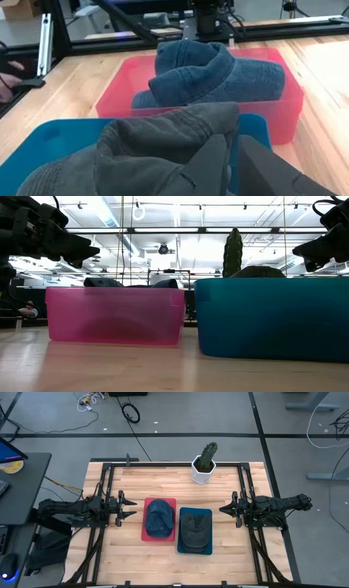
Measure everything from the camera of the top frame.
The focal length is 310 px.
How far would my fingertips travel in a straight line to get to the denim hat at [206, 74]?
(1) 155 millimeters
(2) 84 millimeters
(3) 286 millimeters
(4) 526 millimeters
3
